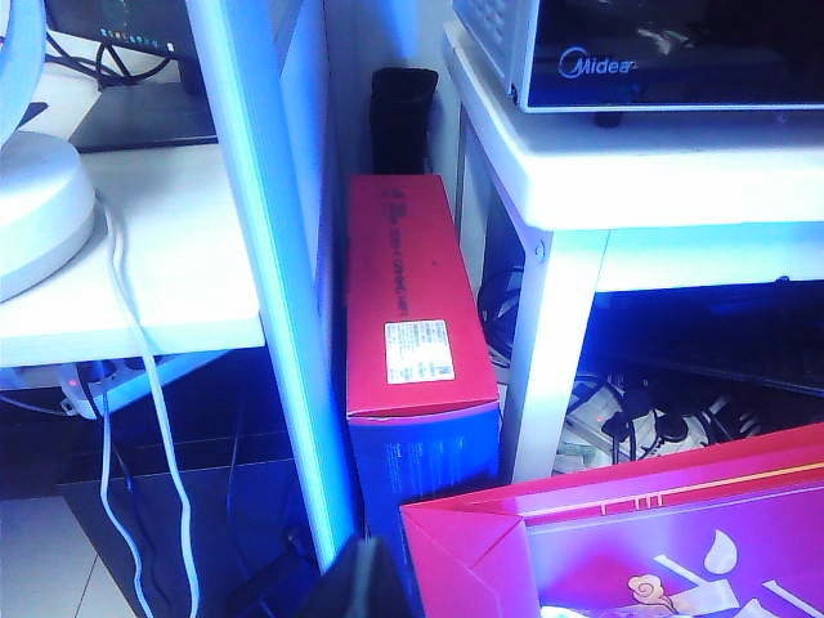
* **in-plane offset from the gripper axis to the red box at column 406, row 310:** left 1 centimeter; down 16 centimeters
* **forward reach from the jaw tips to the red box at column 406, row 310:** 36 centimeters
